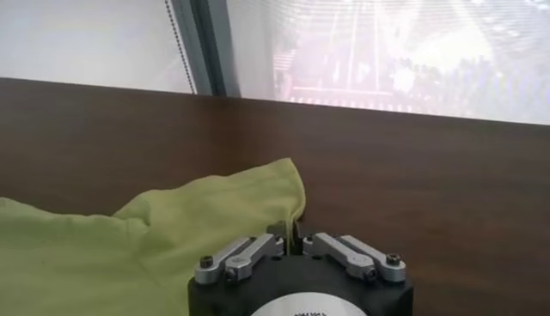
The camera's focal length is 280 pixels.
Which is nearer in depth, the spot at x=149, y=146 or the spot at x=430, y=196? the spot at x=430, y=196
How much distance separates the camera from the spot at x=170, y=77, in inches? ~24.0 inches
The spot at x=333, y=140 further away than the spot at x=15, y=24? no
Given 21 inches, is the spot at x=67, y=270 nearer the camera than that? yes
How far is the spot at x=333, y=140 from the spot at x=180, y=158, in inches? ~6.3 inches
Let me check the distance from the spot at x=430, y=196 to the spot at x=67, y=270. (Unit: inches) ~12.4 inches
